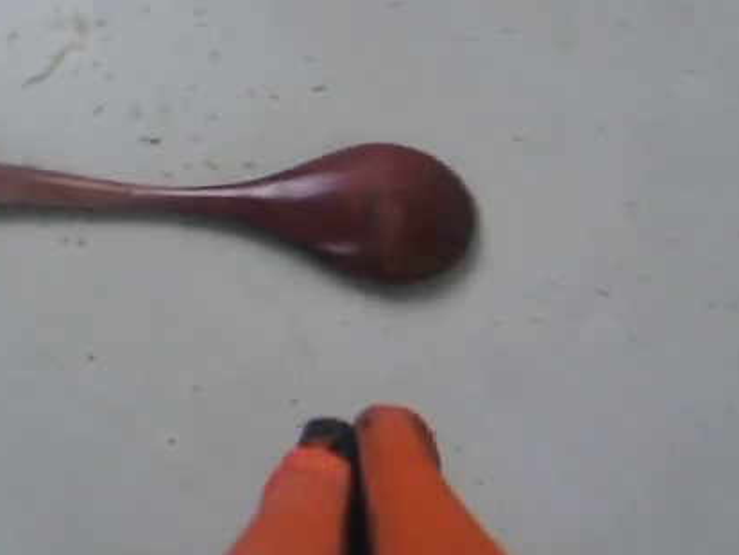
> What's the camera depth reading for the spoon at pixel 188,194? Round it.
26 cm.
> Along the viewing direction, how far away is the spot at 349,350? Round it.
26 cm.
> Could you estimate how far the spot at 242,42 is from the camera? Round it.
26 cm.
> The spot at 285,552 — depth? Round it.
8 cm.
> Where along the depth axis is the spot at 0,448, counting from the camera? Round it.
26 cm.
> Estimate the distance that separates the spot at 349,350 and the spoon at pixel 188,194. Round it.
7 cm.
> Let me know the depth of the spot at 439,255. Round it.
25 cm.
